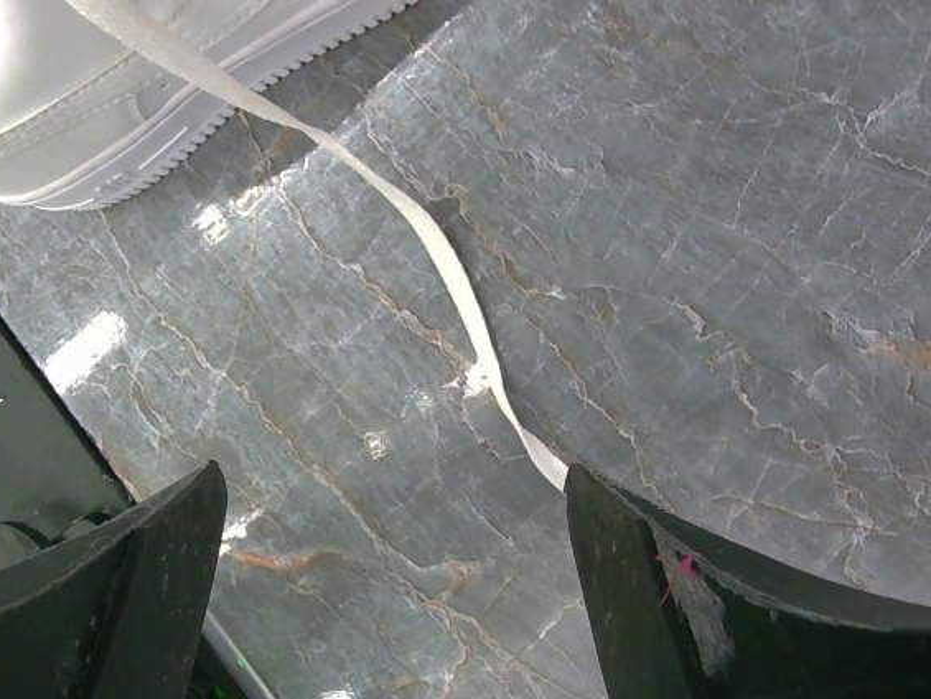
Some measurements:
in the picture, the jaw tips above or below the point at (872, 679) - Above.
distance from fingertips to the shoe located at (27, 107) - 13.1 cm.
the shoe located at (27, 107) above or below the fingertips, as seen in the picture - Above.
